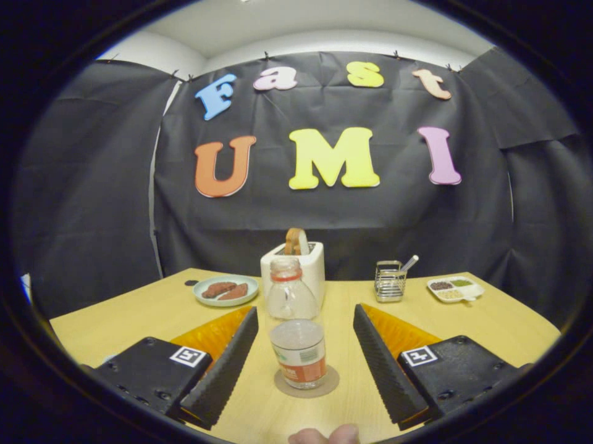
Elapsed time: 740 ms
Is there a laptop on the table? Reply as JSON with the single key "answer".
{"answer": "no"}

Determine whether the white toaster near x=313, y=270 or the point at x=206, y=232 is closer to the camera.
the white toaster near x=313, y=270

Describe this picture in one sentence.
A gripper's two jaws are on either side of a clear plastic bottle on a light wooden table, with a white toaster and dishes of food behind it and colourful letters on a black backdrop.

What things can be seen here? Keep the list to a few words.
Bottle, toaster, plate, divided dish, wire rack, letters, gripper

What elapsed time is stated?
The stated elapsed time is 740 ms.

